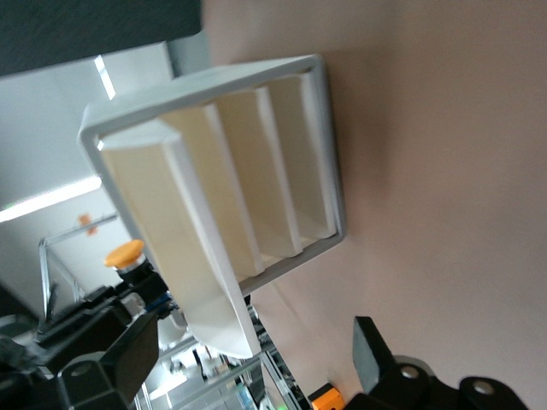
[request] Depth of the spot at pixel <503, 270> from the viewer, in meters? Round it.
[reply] approx. 0.30 meters
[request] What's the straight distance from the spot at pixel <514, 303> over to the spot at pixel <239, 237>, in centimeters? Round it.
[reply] approx. 32 centimeters
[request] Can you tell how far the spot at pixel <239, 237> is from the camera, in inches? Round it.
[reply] approx. 18 inches
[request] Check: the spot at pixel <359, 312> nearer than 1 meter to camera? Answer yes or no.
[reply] yes
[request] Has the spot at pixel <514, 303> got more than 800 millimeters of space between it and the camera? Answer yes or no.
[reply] no
